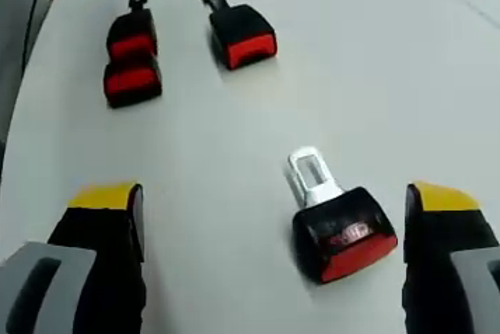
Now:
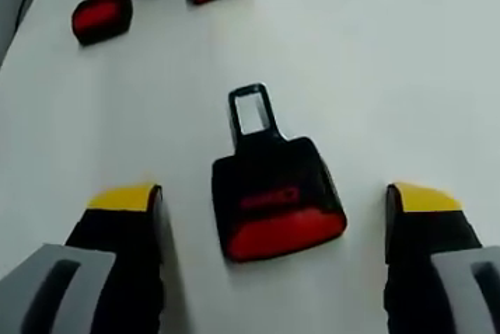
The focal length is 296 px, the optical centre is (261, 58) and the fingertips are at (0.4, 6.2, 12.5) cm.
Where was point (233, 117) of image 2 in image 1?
[294, 175]
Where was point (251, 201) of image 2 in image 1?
[336, 239]
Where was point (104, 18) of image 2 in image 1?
[140, 84]
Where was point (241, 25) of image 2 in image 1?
[274, 91]
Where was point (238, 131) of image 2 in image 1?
[302, 186]
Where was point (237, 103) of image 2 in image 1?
[296, 163]
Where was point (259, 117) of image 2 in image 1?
[318, 173]
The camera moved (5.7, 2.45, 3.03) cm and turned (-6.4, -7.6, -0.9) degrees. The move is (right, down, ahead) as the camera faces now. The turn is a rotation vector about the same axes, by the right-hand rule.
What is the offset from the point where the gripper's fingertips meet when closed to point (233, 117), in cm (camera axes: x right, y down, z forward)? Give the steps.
In image 1: (294, 175)
Lens distortion: small
Corrected for the turn = (294, 175) rotated by (6.4, 7.6, 0.9) degrees = (331, 141)
Parallax in x = 331 - 233 = 98 px
Pixels from centre = 331 - 261 = 70 px
Depth = (focal length * move right - pixels from centre * move ahead) / parallax = (296 * 5.7 - 70 * 3.03) / 98 = (1687.2 - 212.1) / 98 = 1475.1 / 98 = 15.1 cm
Right of the camera = (x - centre x) * depth / focal length = (233 - 261) * 15.1 / 296 = -1.4 cm
Down from the camera = (y - centre y) * depth / focal length = (117 - 58) * 15.1 / 296 = 3.0 cm
From the fingertips = (right, down, depth) - fingertips = (-1.4, 3.0, 15.1) - (0.4, 6.2, 12.5) = (-1.8, -3.2, 2.6) cm
Between the fingers? no
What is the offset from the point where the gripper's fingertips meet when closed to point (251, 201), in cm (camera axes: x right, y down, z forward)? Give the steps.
In image 1: (336, 239)
Lens distortion: too large to triangulate
Depth by eye ≈ 9.6 cm
Right of the camera ≈ -0.4 cm
Down from the camera ≈ 5.1 cm
From the fingertips = (right, down, depth) - fingertips = (-0.4, 5.1, 9.6) - (0.4, 6.2, 12.5) = (-0.8, -1.1, -2.9) cm
Between the fingers? maybe
